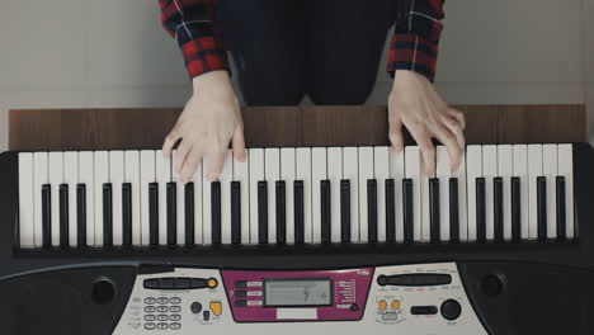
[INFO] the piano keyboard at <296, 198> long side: 0.82 m
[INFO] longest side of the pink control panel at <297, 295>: 0.21 m
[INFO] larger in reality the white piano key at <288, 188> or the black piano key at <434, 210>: the white piano key
